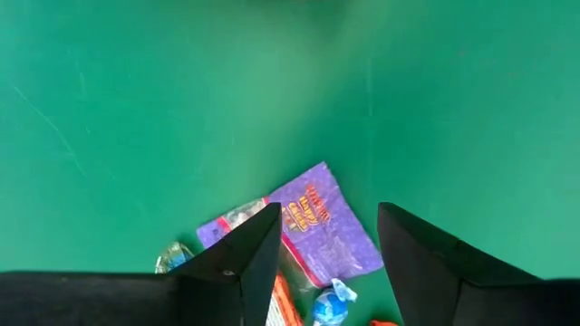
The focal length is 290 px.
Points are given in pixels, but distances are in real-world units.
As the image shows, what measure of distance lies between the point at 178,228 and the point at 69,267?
0.095 metres

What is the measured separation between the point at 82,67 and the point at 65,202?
93mm

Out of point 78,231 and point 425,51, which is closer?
point 425,51

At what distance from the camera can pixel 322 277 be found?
183 mm

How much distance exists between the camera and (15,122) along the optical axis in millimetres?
194

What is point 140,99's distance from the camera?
7.12 inches

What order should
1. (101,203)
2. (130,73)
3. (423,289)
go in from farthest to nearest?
(101,203)
(130,73)
(423,289)

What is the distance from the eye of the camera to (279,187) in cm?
18.2

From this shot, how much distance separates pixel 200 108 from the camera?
17.8 centimetres

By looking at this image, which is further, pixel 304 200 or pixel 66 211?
pixel 66 211

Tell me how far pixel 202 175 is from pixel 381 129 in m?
0.113

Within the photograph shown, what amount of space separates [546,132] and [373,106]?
94 millimetres

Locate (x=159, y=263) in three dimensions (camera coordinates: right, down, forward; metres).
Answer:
(-0.091, 0.068, 0.201)

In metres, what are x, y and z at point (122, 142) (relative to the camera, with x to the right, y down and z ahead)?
(-0.109, -0.015, 0.188)

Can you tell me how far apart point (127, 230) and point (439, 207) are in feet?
0.669

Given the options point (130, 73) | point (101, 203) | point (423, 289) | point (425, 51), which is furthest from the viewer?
point (101, 203)

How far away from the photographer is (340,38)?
0.161 metres

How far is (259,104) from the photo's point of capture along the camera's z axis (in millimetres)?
174

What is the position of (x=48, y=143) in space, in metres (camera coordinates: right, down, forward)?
(-0.163, -0.015, 0.194)

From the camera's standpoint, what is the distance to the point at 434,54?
157mm

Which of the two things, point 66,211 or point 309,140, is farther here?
point 66,211

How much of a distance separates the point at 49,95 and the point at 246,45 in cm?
13.4

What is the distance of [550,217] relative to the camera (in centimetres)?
16.8
